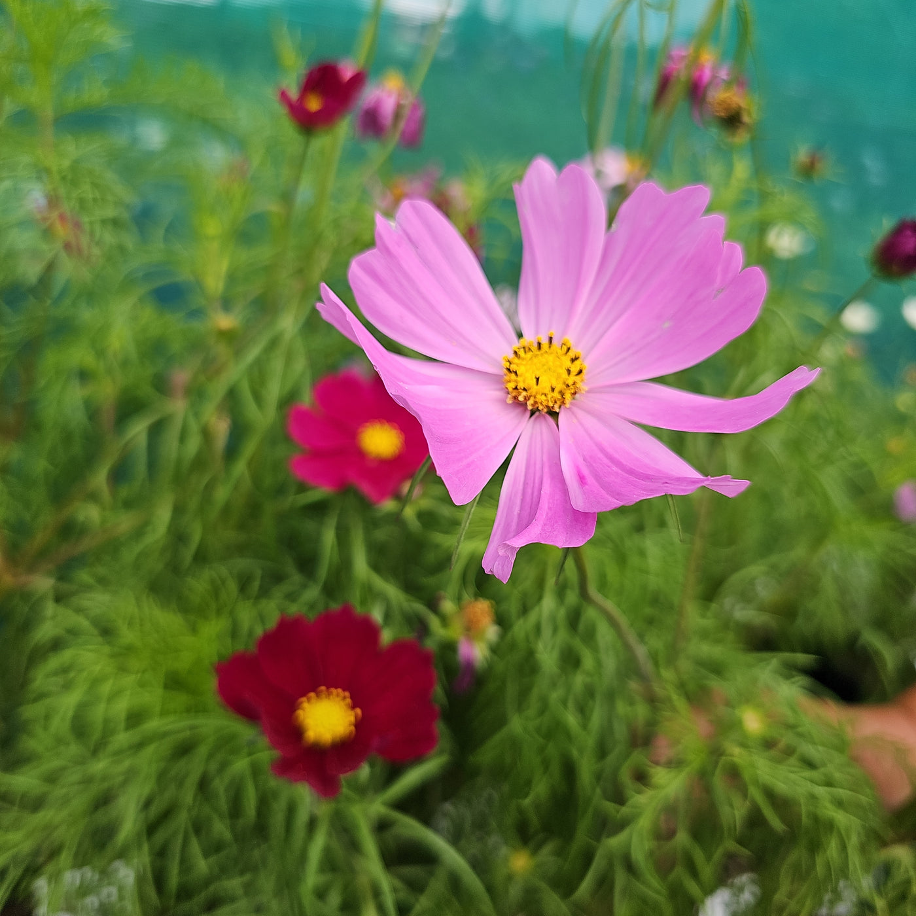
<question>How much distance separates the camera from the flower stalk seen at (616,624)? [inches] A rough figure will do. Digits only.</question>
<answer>7</answer>
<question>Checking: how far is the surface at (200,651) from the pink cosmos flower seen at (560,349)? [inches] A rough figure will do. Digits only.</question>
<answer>5</answer>
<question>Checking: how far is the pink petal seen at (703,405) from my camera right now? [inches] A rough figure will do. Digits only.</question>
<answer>7</answer>
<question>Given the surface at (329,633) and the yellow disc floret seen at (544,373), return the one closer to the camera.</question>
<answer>yellow disc floret seen at (544,373)</answer>
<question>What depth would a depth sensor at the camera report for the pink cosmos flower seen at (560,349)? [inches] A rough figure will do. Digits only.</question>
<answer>7</answer>
